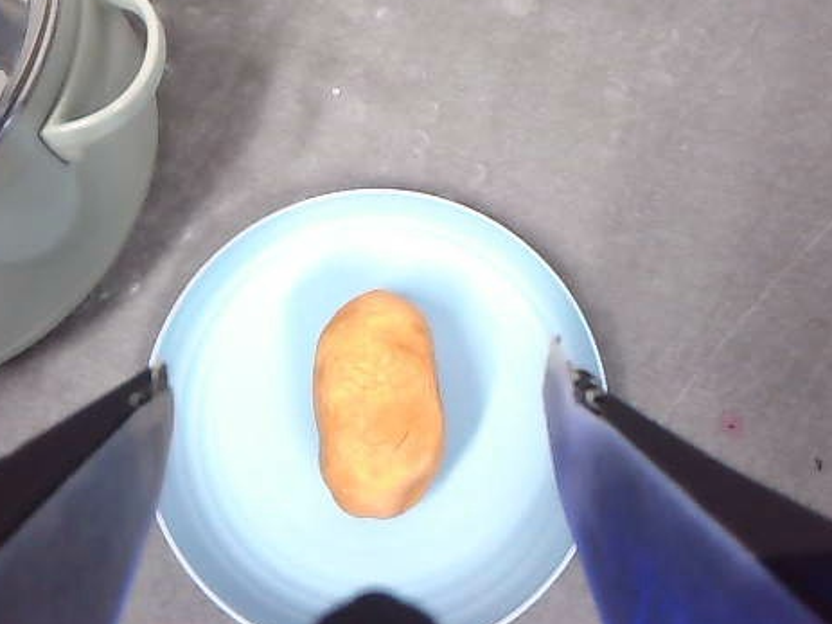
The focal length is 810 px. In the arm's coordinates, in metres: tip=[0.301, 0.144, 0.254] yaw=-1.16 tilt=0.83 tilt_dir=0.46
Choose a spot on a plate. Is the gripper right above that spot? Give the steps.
Plate: at (250, 518)
Spot straight below the gripper: (388, 535)
Offset right in the image ≈ -0.008 m
Offset up in the image ≈ -0.026 m (measured in the arm's xy plane; from this camera angle, the point appears above the landing spot)
Image right, in the arm's axes = (cos(yaw), sin(yaw)) = (cos(-1.16), sin(-1.16)) = (0.399, -0.917)
Image up, in the arm's axes = (-sin(yaw), cos(yaw)) = (0.917, 0.399)
Move = offset right × image right + offset up × image up = -0.008 × (0.399, -0.917) + (-0.026) × (0.917, 0.399) = (-0.027, -0.003) m
Target = tip + move = (0.301, 0.144) + (-0.027, -0.003) = (0.274, 0.141) m
Distance to move = √((-0.027)² + (-0.003)²) = 0.027 m
Lined up (within 0.02 m)? 0.027 ≥ 0.02, so no
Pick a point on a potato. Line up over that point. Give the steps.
Potato: at (367, 369)
Spot straight below the gripper: (388, 535)
Offset right in the image ≈ -0.006 m
Offset up in the image ≈ 0.054 m
Image right, in the arm's axes = (cos(yaw), sin(yaw)) = (cos(-1.16), sin(-1.16)) = (0.399, -0.917)
Image up, in the arm's axes = (-sin(yaw), cos(yaw)) = (0.917, 0.399)
Move = offset right × image right + offset up × image up = -0.006 × (0.399, -0.917) + 0.054 × (0.917, 0.399) = (0.047, 0.027) m
Target = tip + move = (0.301, 0.144) + (0.047, 0.027) = (0.348, 0.171) m
Distance to move = √(0.047² + 0.027²) = 0.054 m
Already lined up (within 0.02 m)? 0.054 ≥ 0.02, so no
